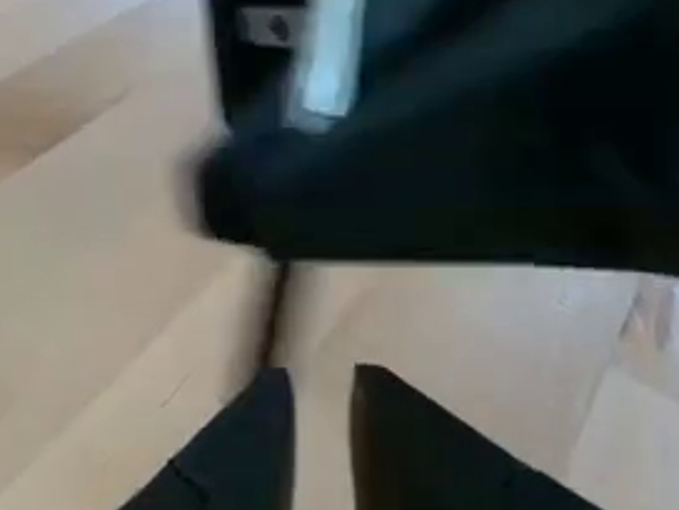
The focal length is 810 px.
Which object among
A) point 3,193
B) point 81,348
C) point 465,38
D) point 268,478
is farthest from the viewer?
point 3,193

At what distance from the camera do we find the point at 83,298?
0.924 feet

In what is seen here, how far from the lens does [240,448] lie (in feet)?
0.256

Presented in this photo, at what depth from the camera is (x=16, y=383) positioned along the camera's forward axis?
0.816 ft

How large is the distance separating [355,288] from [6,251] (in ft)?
0.447

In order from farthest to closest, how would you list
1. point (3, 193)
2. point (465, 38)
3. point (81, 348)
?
point (3, 193) > point (81, 348) > point (465, 38)

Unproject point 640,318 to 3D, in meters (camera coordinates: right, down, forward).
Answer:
(0.127, 0.028, 0.369)

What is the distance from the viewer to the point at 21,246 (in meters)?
0.290

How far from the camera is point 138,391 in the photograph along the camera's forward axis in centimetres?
26.1

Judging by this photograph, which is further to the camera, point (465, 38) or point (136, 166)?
point (136, 166)

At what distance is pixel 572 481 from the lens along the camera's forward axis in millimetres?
295

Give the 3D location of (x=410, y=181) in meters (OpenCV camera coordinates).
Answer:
(0.009, -0.010, 0.111)

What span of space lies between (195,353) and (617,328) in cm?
18.4

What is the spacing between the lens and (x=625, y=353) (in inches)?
13.75

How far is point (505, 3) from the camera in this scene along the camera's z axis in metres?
0.108

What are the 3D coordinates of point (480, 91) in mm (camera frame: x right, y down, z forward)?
(18, -21, 108)

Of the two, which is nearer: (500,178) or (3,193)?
(500,178)

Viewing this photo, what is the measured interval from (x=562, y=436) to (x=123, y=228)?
182 mm

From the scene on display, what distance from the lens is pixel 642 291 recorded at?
1.257 feet

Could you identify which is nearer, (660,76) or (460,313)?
(660,76)

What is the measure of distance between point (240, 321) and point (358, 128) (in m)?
0.198

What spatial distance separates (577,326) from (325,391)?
0.123 meters

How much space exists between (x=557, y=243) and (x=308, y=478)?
159 mm
